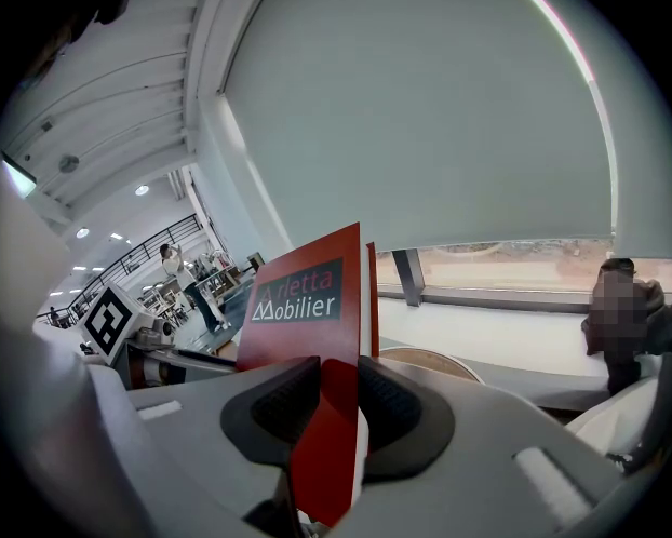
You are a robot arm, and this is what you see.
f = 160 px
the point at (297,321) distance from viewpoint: 13 cm.
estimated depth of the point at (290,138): 77 cm.
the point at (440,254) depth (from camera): 75 cm.
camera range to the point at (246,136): 102 cm.
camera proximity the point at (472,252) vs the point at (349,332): The point at (349,332).
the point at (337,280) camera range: 13 cm.
